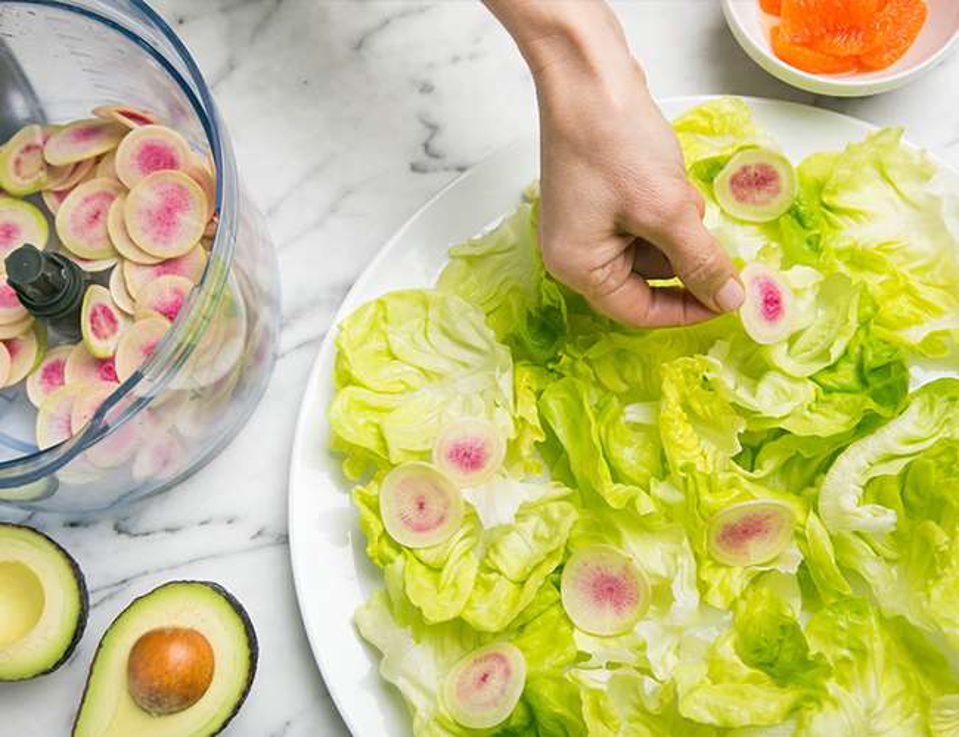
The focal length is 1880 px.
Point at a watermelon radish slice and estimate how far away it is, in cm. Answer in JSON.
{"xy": [604, 591], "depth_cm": 73.0}
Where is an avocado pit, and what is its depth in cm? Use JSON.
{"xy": [170, 669], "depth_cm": 72.7}
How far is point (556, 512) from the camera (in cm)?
73.5
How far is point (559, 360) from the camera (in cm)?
75.2
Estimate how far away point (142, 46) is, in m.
0.763
